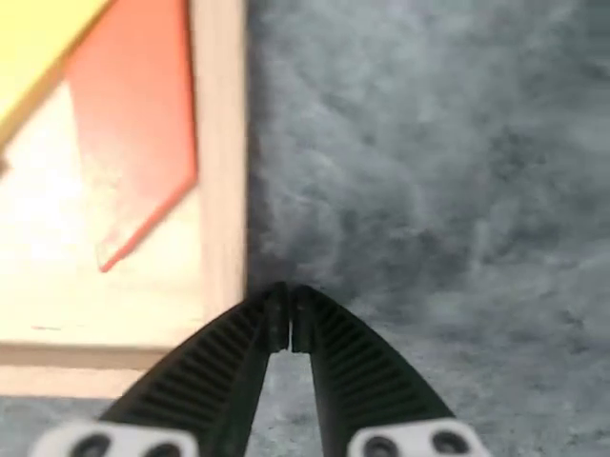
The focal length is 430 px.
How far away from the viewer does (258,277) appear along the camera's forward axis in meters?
0.122

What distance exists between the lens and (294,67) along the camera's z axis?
0.346 ft

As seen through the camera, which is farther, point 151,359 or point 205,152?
point 151,359

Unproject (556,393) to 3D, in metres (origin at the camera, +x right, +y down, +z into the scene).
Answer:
(0.079, 0.053, 0.134)

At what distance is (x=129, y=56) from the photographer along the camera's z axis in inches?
3.90

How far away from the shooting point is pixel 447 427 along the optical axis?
76 millimetres

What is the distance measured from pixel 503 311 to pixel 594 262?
0.091 feet

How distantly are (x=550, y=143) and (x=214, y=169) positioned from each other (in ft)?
0.280

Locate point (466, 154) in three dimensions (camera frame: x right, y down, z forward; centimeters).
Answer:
(4.3, -1.8, 11.2)

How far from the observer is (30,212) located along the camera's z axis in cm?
11.7

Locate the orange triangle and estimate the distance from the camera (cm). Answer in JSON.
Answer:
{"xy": [143, 123], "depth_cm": 10.4}

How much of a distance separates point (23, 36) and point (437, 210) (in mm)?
107

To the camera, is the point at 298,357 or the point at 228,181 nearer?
the point at 228,181

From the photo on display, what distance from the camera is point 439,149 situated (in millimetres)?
112

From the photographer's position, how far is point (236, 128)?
0.104m

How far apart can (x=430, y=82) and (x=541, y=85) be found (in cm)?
2.7

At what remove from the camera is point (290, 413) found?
0.446 feet
